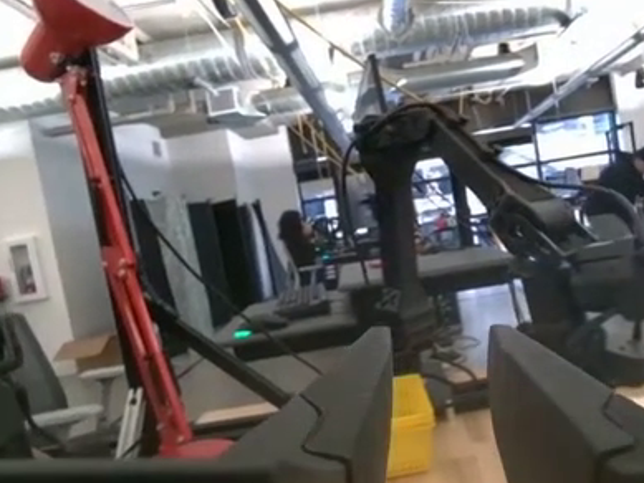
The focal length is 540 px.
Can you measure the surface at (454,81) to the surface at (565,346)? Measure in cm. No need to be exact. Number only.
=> 488
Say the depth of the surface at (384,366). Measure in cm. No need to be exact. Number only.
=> 8
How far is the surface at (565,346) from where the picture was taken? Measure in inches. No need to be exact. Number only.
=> 20
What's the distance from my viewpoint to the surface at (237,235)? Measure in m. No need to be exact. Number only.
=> 5.69
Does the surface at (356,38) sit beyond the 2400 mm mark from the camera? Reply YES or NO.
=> YES
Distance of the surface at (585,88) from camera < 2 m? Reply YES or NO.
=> NO
